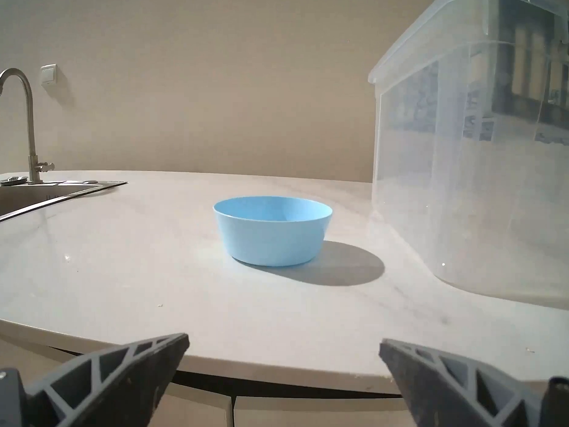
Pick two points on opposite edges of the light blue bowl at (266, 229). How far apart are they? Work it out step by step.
Actual size ~ 9.7 cm
Edges: (220, 231), (325, 231)
Size in the image = 325 - 220 = 105 px
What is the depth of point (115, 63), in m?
1.001
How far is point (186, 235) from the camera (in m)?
0.350
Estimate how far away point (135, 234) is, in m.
0.346
